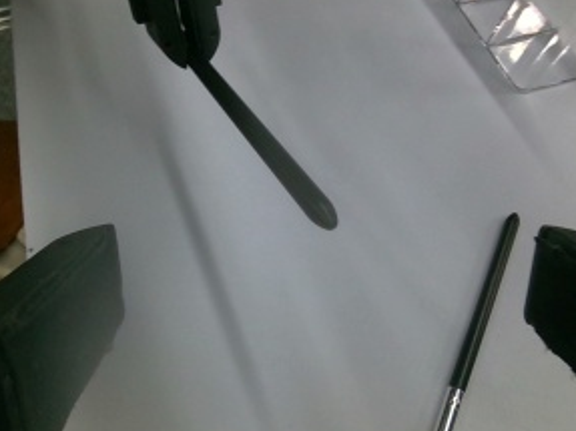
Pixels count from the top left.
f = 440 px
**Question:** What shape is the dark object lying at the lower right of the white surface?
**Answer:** It is long, thin and straight, like a stick.

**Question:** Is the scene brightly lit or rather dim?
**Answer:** The scene is rather dim, with soft shadows on the white surface.

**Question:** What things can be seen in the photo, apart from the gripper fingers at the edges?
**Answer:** Dark held rod, thin dark brush-like stick, clear plastic container, white surface

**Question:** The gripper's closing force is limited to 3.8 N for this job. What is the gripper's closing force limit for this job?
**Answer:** The closing force limit is 3.8 N.

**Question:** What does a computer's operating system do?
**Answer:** It manages the computer's hardware and lets other programs run on it.

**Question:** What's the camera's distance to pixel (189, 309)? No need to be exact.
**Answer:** 8 inches

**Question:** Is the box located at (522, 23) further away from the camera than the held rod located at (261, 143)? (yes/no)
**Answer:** Yes

